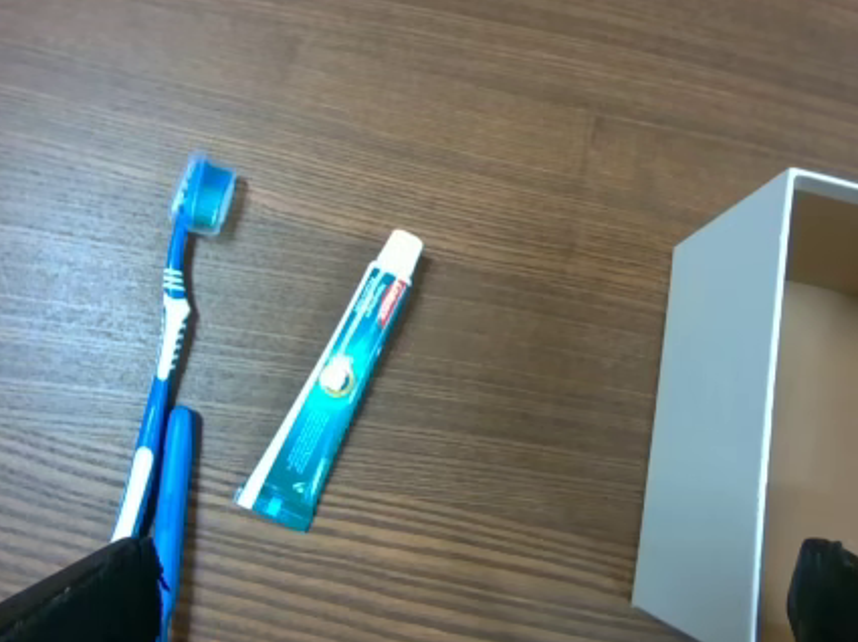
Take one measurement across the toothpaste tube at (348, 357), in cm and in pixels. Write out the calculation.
True size ≈ 14.4 cm
Edges: (268, 518), (410, 234)
Apparent size = √((410 − 268)² + (518 − 234)²) = 318 px
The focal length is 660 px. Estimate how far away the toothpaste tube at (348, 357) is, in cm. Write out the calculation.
Depth = focal length × true size / apparent size = 660 × 14.4 / 318 = 29.9 cm
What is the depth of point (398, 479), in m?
0.306
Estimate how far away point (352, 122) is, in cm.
33.6
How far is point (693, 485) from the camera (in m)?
0.276
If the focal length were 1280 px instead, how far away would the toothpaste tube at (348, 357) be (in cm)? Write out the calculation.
Depth = focal length × true size / apparent size = 1280 × 14.4 / 318 = 58.0 cm
